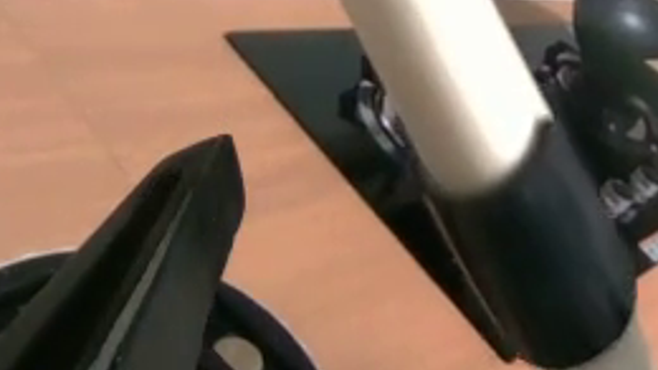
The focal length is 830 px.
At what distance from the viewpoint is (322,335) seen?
24.20 inches

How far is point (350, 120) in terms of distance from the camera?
852 millimetres

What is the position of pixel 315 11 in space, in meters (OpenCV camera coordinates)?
(-0.011, -0.202, 0.985)

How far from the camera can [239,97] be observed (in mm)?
800

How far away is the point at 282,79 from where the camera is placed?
0.846 meters

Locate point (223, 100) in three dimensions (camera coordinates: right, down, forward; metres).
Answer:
(-0.090, -0.077, 0.783)

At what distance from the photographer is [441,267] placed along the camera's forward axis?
727 millimetres

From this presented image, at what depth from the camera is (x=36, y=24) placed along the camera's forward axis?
739 millimetres

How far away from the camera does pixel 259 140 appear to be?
2.498ft

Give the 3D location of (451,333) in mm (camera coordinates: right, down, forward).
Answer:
(106, 127, 689)

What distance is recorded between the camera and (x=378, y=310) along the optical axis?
668mm

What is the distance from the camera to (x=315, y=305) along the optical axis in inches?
25.20
